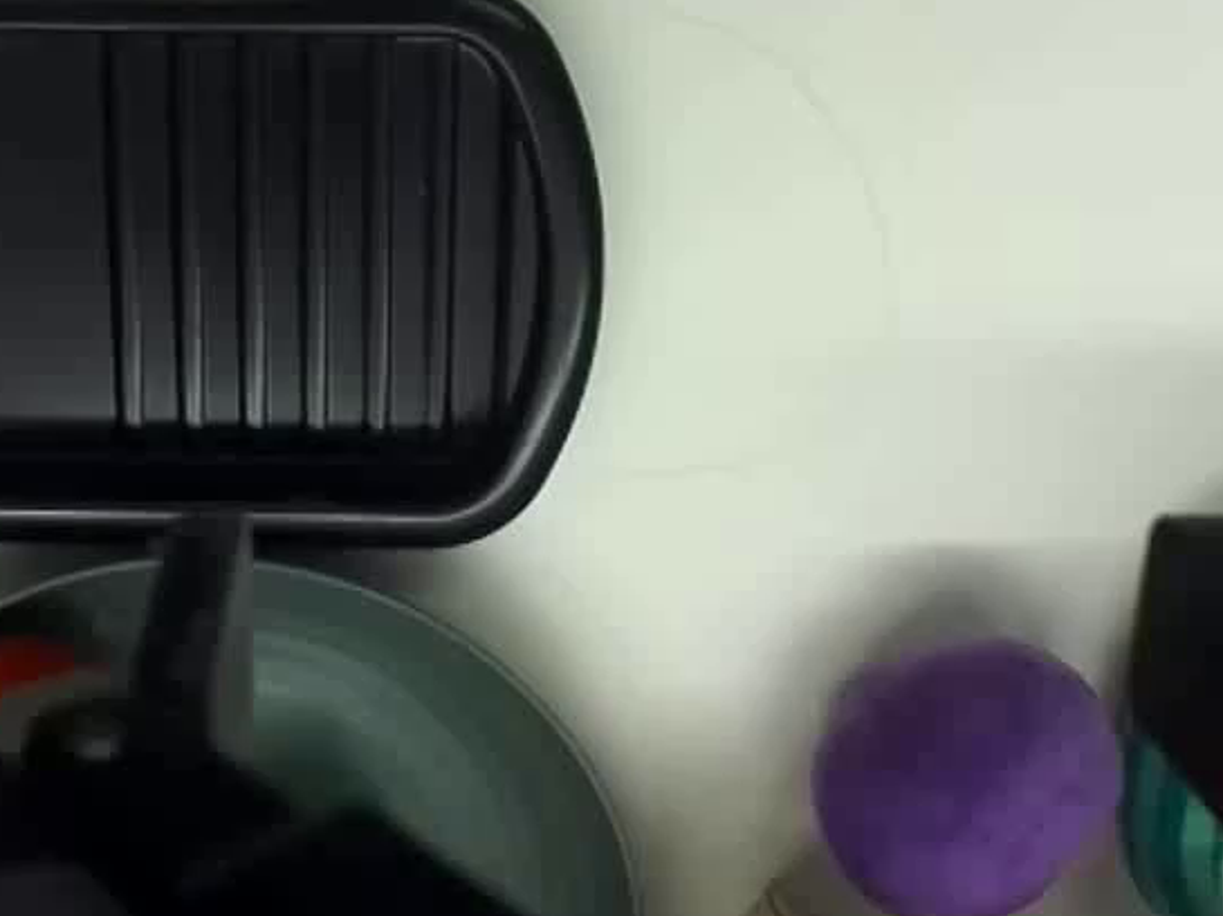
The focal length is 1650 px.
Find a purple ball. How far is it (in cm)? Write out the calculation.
Pixel: (963, 777)
Edges: (810, 798), (1116, 768)
Size in pixels = √((1116 − 810)² + (798 − 768)²) = 307 px
Physical size ≈ 7.9 cm
Depth = focal length × physical size ÷ size in pixels = 1650 × 7.9 ÷ 307 = 42.5 cm
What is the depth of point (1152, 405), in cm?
46.4
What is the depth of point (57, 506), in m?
0.46
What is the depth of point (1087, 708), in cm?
43.8
